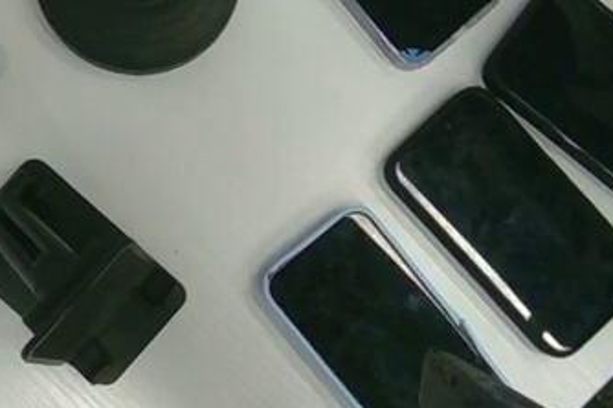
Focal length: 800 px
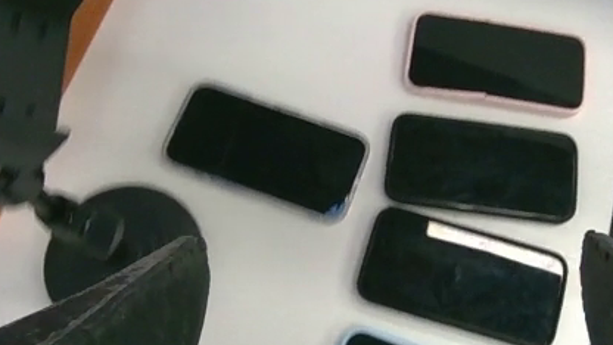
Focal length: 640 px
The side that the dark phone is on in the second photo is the right.
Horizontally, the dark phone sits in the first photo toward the right.
